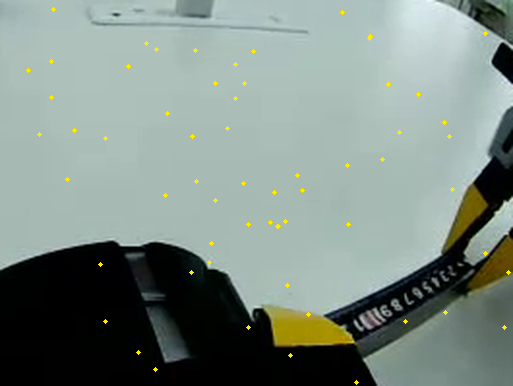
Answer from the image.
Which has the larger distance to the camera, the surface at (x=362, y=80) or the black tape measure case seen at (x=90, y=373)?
the surface at (x=362, y=80)

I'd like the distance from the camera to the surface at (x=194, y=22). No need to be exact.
about 44 centimeters

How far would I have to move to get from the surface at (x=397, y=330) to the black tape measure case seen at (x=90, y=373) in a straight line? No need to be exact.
about 18 centimeters

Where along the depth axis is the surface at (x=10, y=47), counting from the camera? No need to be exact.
about 29 centimeters

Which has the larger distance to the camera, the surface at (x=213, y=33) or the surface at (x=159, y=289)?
the surface at (x=213, y=33)

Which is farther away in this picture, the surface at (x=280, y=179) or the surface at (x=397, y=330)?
the surface at (x=280, y=179)

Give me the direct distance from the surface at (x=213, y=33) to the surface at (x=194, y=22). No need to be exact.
about 3 centimeters

